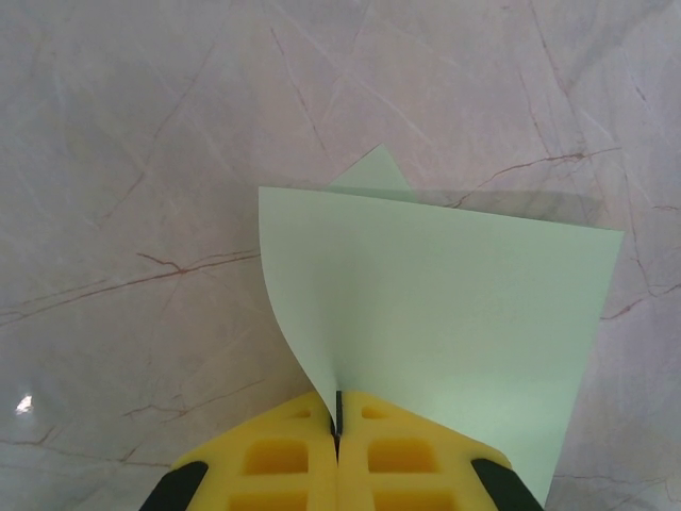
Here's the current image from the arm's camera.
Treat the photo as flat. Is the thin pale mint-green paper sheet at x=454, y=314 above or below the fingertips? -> Above.
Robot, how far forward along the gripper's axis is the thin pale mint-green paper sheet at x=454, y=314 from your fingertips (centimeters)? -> Approximately 1.6 centimeters.
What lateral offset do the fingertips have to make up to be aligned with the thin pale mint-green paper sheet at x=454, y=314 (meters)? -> Right 0.028 meters.
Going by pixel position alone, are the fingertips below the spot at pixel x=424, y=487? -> No.
